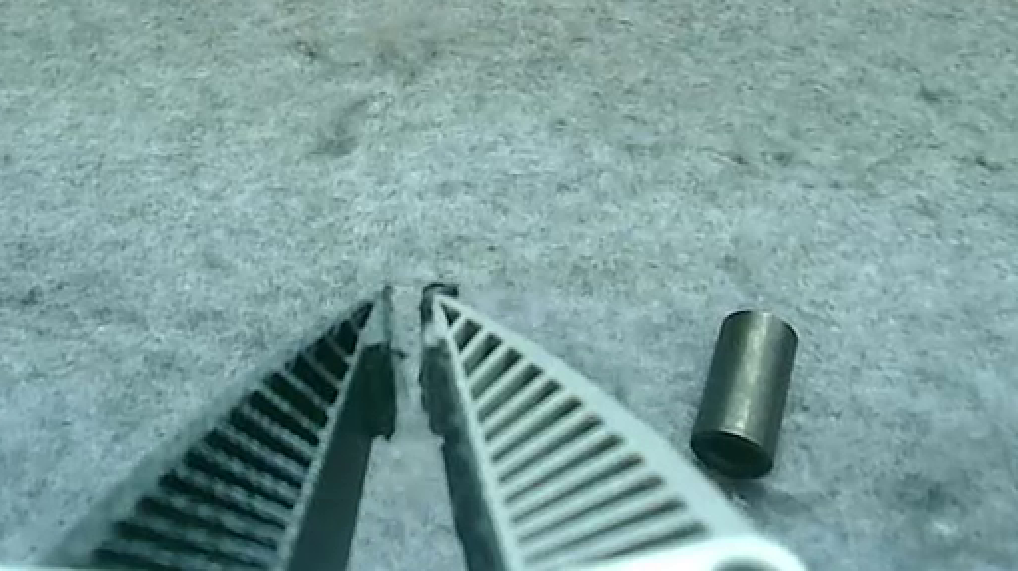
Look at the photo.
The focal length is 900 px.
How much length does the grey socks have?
No grey socks in view, so I can't say.
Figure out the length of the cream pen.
I don't see the cream pen anywhere in the frame.
